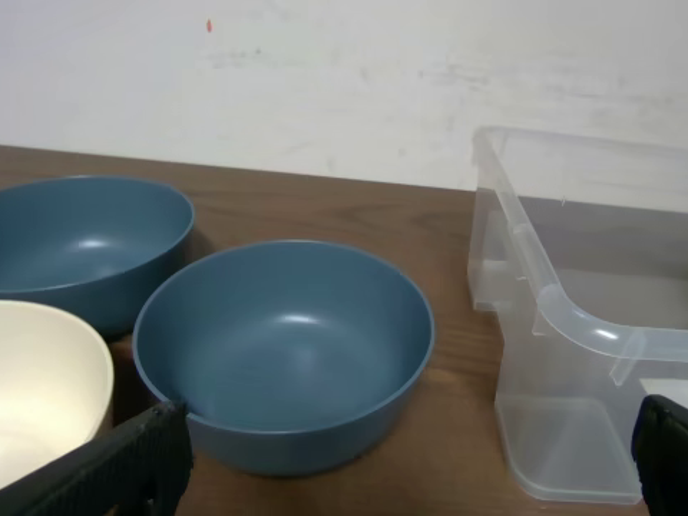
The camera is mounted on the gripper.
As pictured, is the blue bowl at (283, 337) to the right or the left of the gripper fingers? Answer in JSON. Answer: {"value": "left"}
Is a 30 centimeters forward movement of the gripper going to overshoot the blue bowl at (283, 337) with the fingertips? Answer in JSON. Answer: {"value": true}
